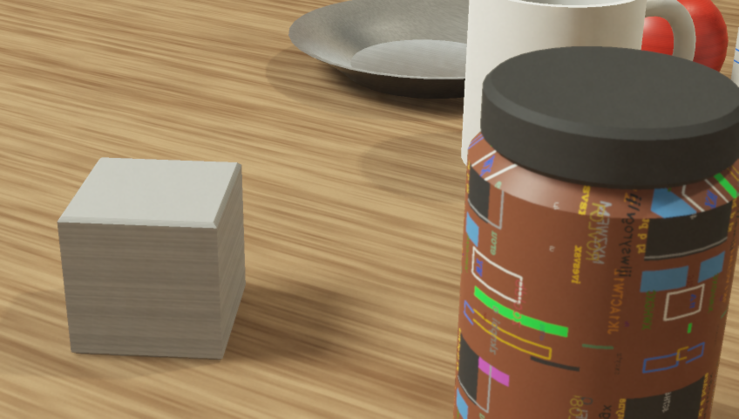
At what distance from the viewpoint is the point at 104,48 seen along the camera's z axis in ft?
2.275

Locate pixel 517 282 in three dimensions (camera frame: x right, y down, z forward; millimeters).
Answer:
(36, 18, 288)

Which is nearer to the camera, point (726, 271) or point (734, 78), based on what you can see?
point (726, 271)

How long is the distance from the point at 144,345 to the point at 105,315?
0.053ft

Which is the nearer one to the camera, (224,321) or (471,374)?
(471,374)

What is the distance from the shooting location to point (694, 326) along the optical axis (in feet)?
0.948

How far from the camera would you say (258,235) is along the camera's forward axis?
1.566ft

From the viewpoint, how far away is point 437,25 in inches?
28.03

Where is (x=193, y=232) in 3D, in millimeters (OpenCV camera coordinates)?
(-55, 7, 372)

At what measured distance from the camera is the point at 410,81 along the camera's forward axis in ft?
1.959

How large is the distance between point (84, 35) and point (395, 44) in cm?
18.7

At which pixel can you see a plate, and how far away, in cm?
(391,44), 69.6 cm

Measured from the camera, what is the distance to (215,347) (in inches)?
15.36

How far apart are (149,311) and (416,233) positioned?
0.133 meters

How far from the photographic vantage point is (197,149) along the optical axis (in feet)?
1.827

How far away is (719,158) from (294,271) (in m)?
0.209

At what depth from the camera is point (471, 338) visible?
310 millimetres
